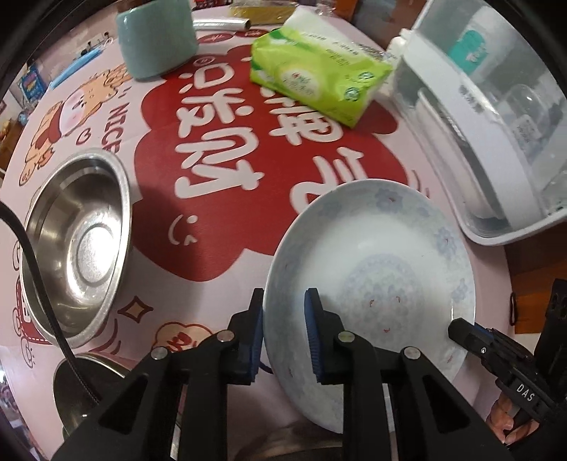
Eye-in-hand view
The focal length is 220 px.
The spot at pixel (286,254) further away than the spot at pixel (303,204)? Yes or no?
No
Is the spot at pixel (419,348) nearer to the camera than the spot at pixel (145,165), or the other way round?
The spot at pixel (419,348)
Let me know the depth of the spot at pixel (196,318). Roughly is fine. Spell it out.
One hundred forty-two millimetres
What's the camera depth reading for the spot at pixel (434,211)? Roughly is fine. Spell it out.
One hundred forty-six millimetres
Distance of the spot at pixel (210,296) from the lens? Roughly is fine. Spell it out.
One hundred forty-eight millimetres
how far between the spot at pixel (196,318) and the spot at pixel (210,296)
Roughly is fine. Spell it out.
Twenty millimetres
